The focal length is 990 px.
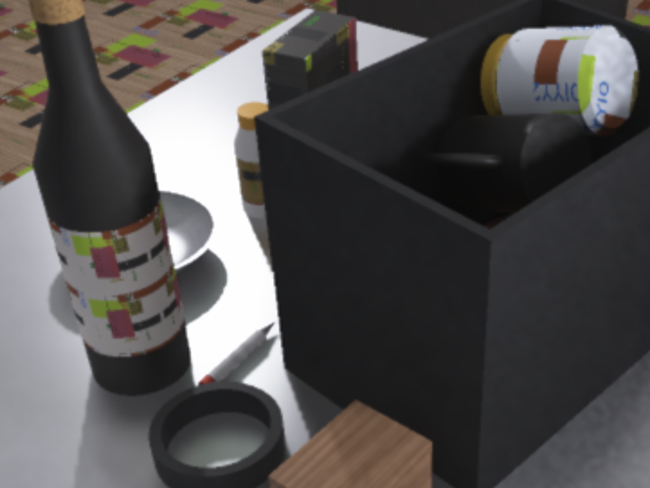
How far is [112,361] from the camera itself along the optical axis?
29.60 inches

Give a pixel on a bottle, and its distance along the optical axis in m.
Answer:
[105,209], 0.675 m

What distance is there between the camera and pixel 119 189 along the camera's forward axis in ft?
2.204

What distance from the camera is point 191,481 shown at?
2.207 ft

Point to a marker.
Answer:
[236, 355]

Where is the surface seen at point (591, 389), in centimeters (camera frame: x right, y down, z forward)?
(19.9, 10.9, 72.1)

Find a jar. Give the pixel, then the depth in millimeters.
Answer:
[562,76], 707 millimeters

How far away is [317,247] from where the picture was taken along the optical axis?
0.669 metres

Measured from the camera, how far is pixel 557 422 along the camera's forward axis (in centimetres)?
70.0

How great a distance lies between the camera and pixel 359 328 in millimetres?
675

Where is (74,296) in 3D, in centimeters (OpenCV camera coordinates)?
(-17.5, 3.8, 73.0)

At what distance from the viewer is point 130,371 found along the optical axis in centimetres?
75.6

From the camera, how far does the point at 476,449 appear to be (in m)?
0.631

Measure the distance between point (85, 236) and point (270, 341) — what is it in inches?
7.44
